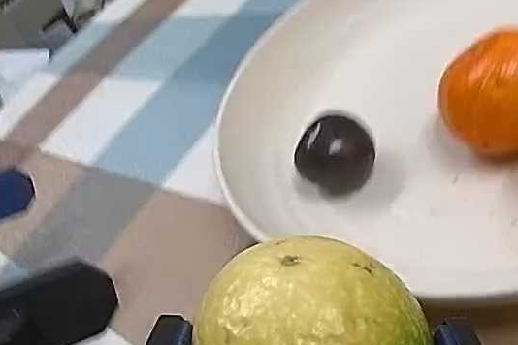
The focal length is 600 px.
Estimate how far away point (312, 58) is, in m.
0.26
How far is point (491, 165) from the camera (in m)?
0.18
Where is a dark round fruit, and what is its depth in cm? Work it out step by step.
Position in the image: (336, 154)
Edge pixels: (303, 132), (369, 175)
Size in pixels = √((369 − 303)² + (175 − 132)²) = 79 px
Actual size ≈ 2.5 cm
Distance = focal length × actual size / size in pixels = 600 × 2.5 / 79 = 19.0 cm
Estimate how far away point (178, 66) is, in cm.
32.8
